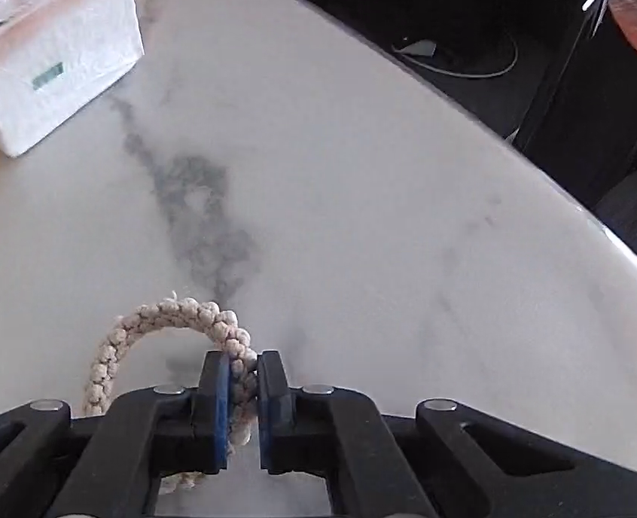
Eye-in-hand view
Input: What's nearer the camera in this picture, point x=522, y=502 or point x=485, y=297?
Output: point x=522, y=502
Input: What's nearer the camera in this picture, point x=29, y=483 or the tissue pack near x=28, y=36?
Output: point x=29, y=483
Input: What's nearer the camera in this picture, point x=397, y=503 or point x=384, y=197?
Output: point x=397, y=503
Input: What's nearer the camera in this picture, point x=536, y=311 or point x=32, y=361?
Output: point x=32, y=361
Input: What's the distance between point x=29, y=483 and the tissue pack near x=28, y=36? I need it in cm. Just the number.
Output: 21.1
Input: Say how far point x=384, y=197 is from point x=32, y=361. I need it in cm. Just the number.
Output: 15.6
